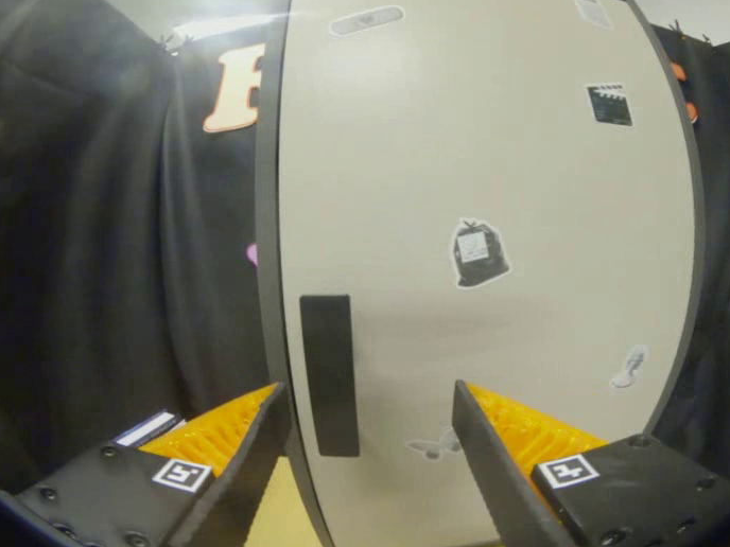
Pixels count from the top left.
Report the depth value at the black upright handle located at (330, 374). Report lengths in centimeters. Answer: Estimated at 19.2 centimetres.
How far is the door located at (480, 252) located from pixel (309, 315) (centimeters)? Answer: Around 10.8 centimetres, point to point.
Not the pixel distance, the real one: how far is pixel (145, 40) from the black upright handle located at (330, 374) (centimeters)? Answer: About 106.8 centimetres apart.
